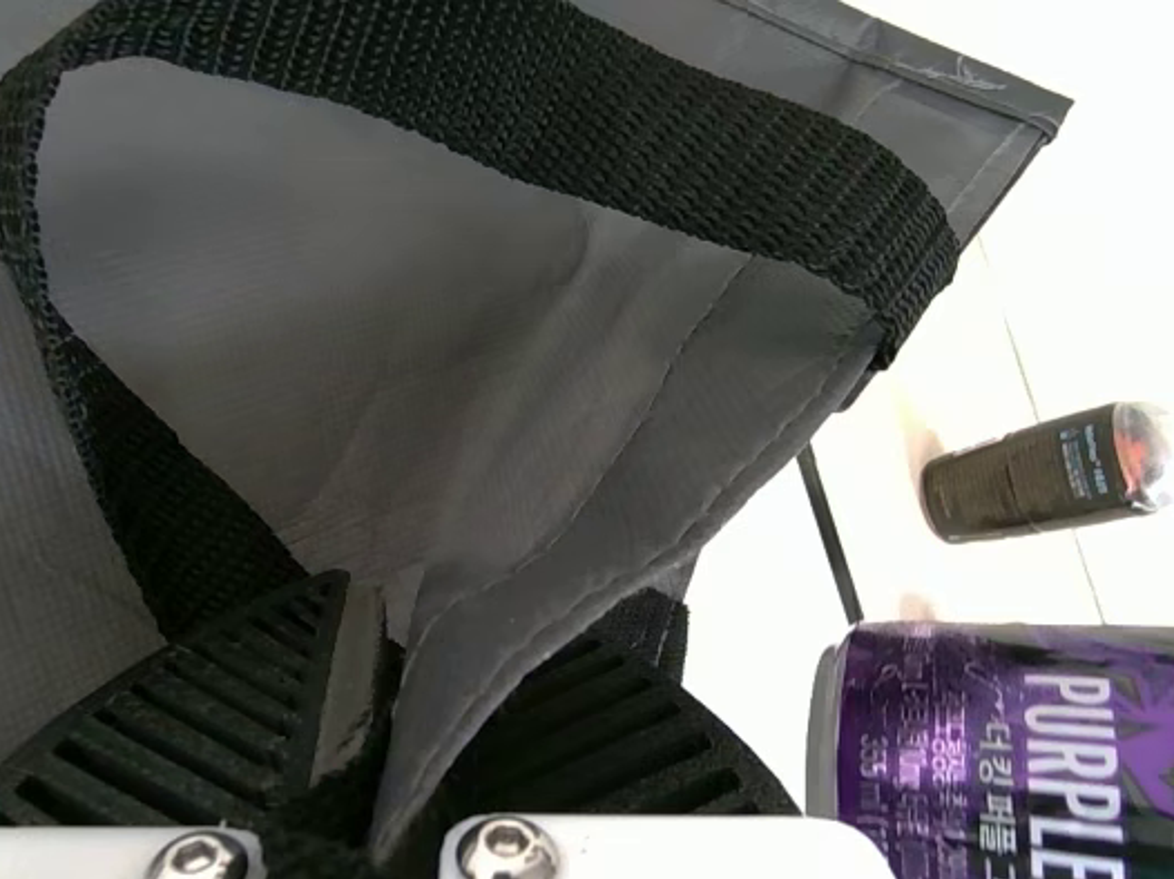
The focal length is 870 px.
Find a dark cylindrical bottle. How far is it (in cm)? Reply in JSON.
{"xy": [1032, 474], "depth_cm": 50.5}
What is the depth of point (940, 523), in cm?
56.1
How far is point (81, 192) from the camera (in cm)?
19.7
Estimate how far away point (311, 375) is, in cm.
20.6
